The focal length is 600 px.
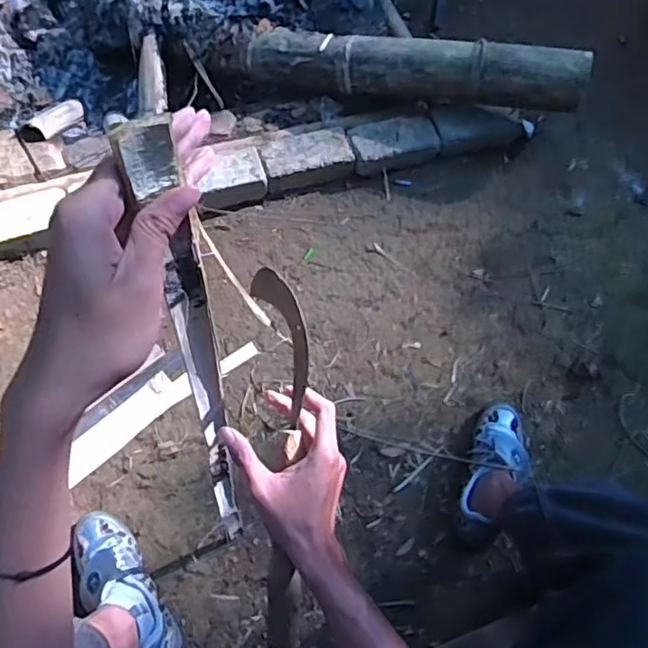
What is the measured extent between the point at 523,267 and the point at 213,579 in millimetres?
886

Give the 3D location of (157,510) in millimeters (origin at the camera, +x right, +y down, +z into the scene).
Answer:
(-291, 325, 1038)

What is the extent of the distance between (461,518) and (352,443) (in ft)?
0.792

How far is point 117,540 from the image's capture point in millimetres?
953

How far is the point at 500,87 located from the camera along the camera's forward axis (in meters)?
1.313

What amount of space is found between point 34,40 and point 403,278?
1192mm

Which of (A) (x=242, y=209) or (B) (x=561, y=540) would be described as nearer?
(B) (x=561, y=540)

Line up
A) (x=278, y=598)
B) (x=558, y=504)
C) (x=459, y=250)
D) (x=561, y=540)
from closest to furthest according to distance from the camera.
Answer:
(x=278, y=598) → (x=561, y=540) → (x=558, y=504) → (x=459, y=250)

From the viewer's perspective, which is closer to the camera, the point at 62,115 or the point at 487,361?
the point at 487,361

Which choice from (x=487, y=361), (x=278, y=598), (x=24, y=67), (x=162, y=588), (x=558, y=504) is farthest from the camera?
(x=24, y=67)

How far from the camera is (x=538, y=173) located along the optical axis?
56.61 inches

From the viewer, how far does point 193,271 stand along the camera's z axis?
14.39 inches

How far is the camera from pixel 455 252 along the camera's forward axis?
131.7cm

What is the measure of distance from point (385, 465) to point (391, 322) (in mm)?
299

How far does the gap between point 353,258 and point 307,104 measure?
1.337 feet

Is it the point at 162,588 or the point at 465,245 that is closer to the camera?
the point at 162,588

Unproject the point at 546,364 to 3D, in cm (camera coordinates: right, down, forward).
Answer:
(44.4, 8.1, 119.2)

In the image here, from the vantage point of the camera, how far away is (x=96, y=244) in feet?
0.882

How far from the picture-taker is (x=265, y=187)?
1314 millimetres

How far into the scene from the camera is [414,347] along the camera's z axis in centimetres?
119.2

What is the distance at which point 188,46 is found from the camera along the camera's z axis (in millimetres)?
1409

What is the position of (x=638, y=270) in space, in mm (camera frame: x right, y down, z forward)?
(700, -119, 1329)

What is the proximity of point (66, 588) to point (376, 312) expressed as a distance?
96.9 cm
